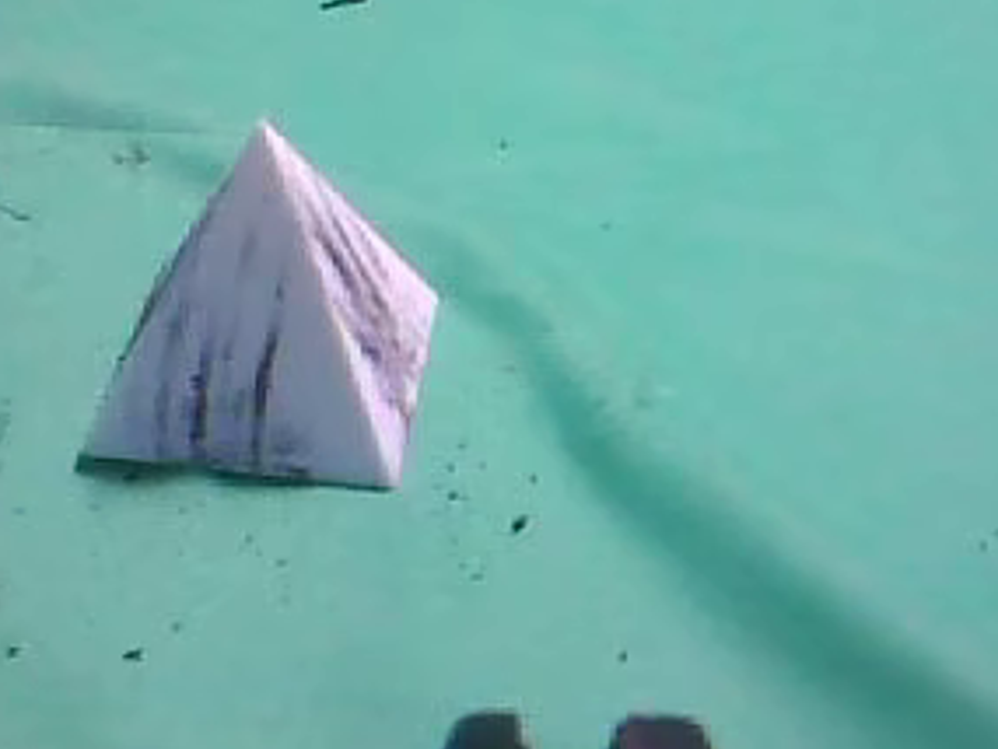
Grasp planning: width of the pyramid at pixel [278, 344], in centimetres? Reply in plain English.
The pyramid at pixel [278, 344] measures 5.6 centimetres across.
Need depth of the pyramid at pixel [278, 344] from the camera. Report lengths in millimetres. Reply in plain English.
The distance between the lens and the pyramid at pixel [278, 344] is 316 millimetres.
